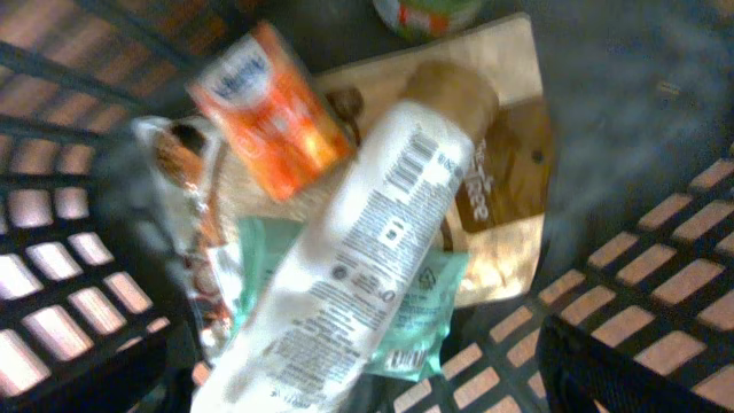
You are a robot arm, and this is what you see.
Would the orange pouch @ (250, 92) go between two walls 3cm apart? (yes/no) No.
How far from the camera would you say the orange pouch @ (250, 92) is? About 183mm.
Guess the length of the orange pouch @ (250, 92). About 77mm.
